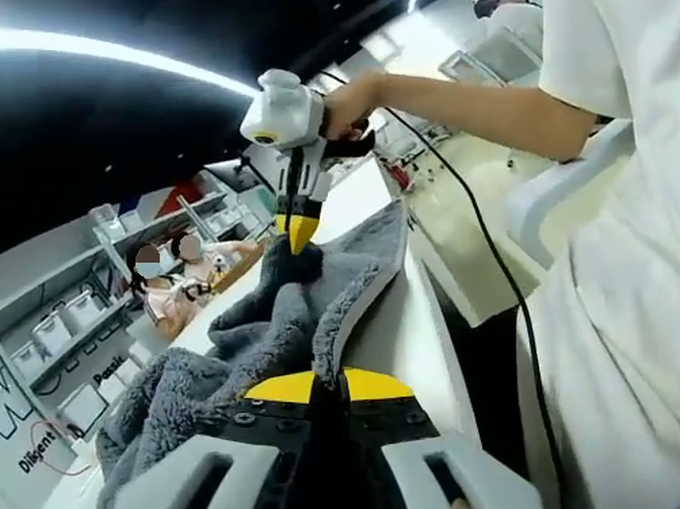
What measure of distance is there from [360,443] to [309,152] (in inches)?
12.61

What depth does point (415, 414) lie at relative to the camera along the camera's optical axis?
0.239ft

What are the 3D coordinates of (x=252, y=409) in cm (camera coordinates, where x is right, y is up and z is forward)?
(-2.6, -4.8, 7.6)

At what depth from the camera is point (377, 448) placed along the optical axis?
0.195ft

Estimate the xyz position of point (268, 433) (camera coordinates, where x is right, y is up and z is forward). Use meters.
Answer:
(-0.019, -0.049, 0.065)

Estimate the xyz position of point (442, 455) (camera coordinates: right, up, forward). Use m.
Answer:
(0.025, -0.049, 0.054)

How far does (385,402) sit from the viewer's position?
8.2cm

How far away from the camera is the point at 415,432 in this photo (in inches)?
2.59

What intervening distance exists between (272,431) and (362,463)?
0.026m

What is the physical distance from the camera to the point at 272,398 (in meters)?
0.084

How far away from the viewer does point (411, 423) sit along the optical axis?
2.74 inches

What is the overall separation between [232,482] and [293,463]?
0.054ft

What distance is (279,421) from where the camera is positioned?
71mm

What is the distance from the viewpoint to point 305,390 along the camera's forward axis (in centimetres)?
9.2

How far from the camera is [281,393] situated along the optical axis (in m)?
0.088
